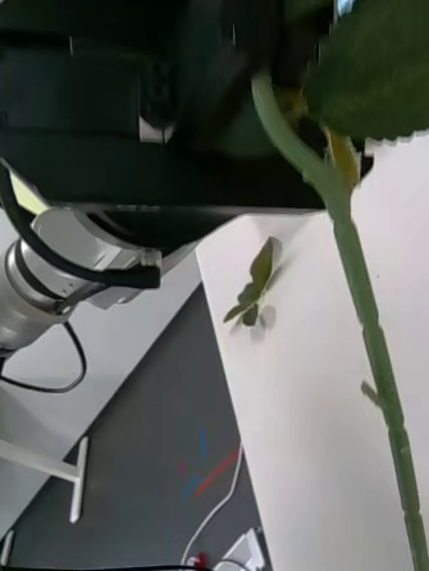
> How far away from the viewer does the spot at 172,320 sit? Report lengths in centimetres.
about 294.2 centimetres
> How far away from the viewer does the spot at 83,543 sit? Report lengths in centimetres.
about 250.9 centimetres
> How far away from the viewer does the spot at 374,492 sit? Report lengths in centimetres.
about 36.5 centimetres
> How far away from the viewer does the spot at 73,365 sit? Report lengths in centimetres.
about 295.7 centimetres
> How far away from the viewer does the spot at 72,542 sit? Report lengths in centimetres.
about 263.5 centimetres
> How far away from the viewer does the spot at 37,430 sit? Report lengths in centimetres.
about 315.3 centimetres
